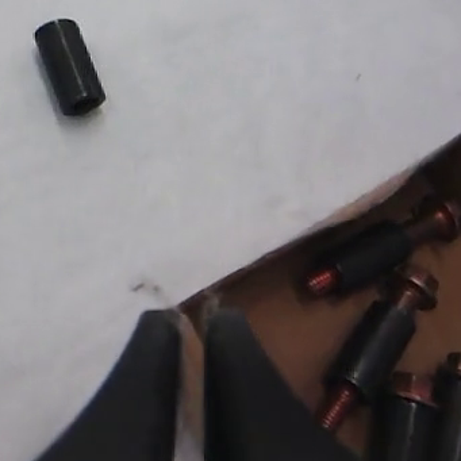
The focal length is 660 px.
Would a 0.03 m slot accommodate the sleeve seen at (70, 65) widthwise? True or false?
True.
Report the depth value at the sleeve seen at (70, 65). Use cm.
22.3
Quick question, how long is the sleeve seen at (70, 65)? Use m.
0.034
